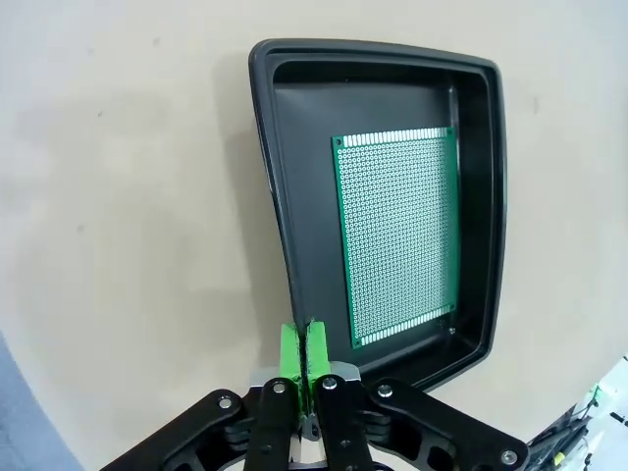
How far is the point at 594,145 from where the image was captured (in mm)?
246

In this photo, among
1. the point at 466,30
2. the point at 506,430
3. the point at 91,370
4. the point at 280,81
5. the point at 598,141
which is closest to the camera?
the point at 280,81

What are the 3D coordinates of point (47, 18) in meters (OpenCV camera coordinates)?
(-0.127, -0.106, 0.109)

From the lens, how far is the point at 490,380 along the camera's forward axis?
26.5 cm

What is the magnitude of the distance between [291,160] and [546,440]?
0.878m

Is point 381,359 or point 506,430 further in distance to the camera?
point 506,430

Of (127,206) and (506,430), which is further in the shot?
(506,430)

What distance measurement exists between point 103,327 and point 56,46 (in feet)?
0.461

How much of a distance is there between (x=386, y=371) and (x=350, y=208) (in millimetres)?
97

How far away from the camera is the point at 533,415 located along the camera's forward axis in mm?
323

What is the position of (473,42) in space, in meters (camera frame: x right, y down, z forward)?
(0.100, -0.124, 0.182)

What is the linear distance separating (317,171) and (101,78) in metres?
0.109

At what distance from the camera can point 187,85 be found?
14.3 centimetres

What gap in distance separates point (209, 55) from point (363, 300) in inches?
5.54

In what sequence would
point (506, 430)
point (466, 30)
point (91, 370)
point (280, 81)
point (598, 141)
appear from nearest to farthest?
1. point (280, 81)
2. point (91, 370)
3. point (466, 30)
4. point (598, 141)
5. point (506, 430)

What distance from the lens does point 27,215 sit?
0.130 m

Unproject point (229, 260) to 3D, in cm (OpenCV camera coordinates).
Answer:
(-4.1, 1.0, 16.9)

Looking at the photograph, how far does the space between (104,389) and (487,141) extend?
24.6 cm

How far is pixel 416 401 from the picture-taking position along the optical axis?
91 mm

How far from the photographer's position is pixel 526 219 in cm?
23.1

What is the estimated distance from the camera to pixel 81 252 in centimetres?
14.4

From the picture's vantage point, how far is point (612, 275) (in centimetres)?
31.3

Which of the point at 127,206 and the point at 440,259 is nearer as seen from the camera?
the point at 127,206
